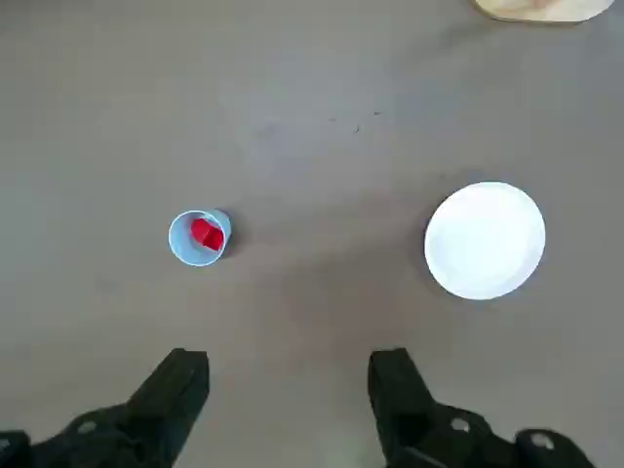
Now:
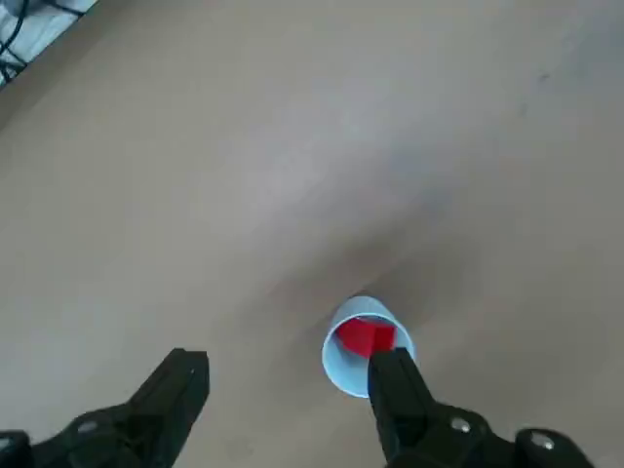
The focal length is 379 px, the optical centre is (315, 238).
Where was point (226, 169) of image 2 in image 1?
[156, 92]
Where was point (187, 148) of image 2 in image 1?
[133, 67]
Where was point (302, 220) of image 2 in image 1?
[196, 146]
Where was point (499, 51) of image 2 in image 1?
[355, 84]
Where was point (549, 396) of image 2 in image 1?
[318, 315]
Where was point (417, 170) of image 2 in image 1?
[281, 141]
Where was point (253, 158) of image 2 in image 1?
[177, 92]
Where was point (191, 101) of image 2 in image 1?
[146, 36]
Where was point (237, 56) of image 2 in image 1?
[187, 18]
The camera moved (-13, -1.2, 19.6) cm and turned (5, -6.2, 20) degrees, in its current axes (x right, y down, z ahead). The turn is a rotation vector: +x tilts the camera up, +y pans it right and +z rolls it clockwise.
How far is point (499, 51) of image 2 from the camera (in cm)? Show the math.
Match in image 1: (355, 84)
Lens distortion: small
Corrected for the turn = (355, 84) rotated by (-5, 6.2, -20) degrees = (346, 108)
Disparity in x = 346 - 499 = -153 px
Pixels from centre = 346 - 315 = 31 px
Depth = (focal length * move right - pixels from centre * move ahead) / disparity = (379 * (-13) - 31 * 19.6) / (-153) = (-4927 - 607.6) / (-153) = -5534.6 / (-153) = 36.2 cm
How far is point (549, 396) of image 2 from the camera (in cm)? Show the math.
Match in image 1: (318, 315)
Lens distortion: small
Corrected for the turn = (318, 315) rotated by (-5, 6.2, -20) degrees = (392, 337)
Disparity in x = 392 - 549 = -157 px
Pixels from centre = 392 - 315 = 77 px
Depth = (focal length * move right - pixels from centre * move ahead) / disparity = (379 * (-13) - 77 * 19.6) / (-157) = (-4927 - 1509.2) / (-157) = -6436.2 / (-157) = 41.0 cm
